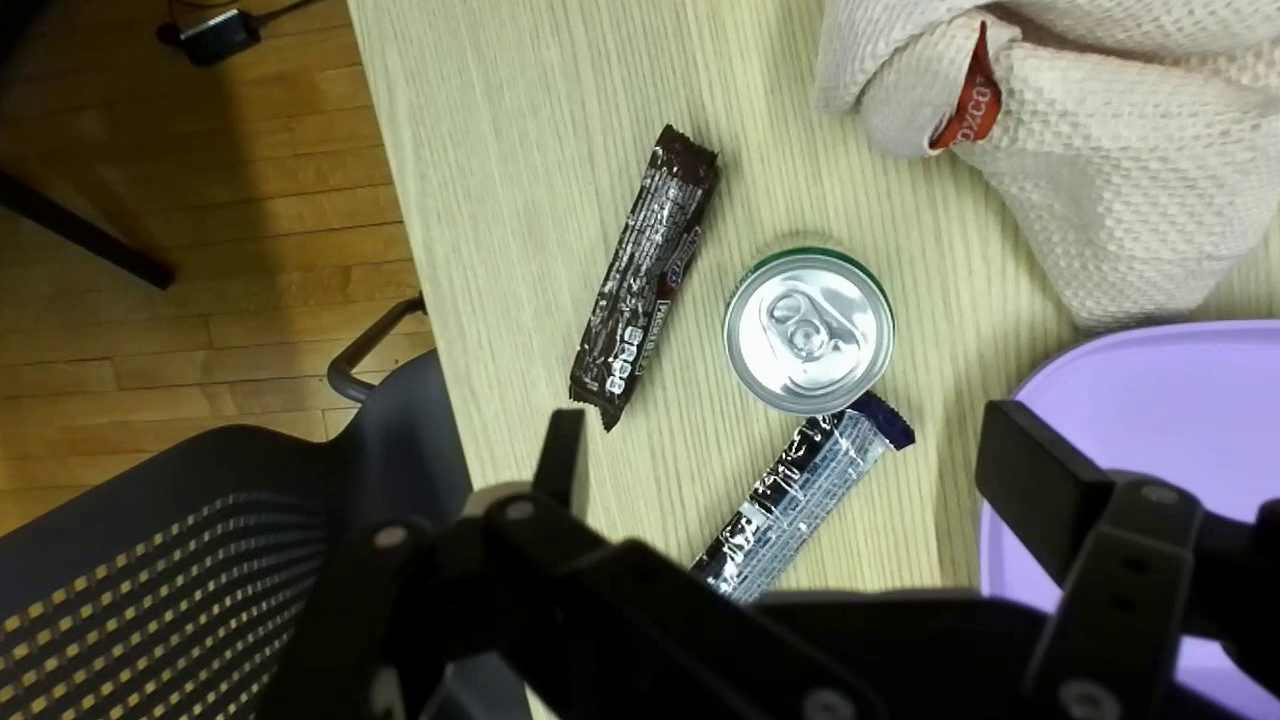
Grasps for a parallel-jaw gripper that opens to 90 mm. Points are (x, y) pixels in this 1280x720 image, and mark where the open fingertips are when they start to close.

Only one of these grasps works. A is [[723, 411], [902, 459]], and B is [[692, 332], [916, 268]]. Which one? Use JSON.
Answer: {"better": "B", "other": "slips"}

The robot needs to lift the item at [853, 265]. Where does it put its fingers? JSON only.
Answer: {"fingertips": [[702, 339], [913, 296]]}

